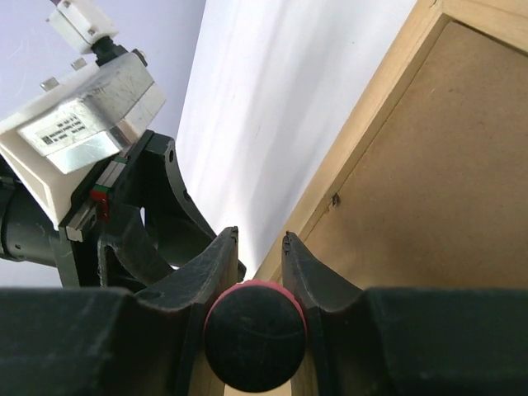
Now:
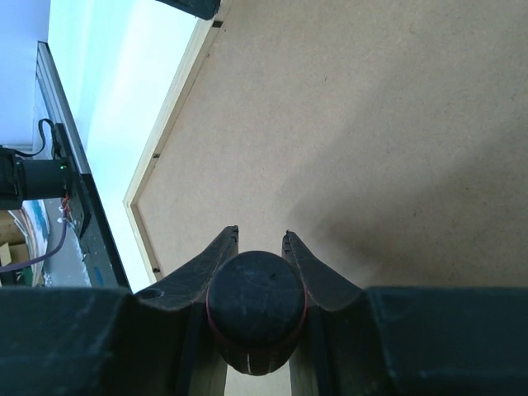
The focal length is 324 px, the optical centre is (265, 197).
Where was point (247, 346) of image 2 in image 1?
moved
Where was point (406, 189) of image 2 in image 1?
out of view
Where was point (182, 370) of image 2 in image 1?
on the gripper
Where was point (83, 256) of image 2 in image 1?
out of view
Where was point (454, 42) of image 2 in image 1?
out of view
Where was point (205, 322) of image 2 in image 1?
on the gripper
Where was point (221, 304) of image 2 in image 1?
on the gripper
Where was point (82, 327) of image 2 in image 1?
on the gripper
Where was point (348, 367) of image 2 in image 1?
on the gripper
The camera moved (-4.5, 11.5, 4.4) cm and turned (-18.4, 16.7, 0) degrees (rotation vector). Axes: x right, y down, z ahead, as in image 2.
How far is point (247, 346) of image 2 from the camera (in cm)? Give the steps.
Match in image 1: it moved, so can't triangulate
Depth ≈ 7.2 cm
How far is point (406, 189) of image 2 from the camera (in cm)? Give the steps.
Match in image 1: out of view, so can't triangulate
Depth ≈ 12.0 cm
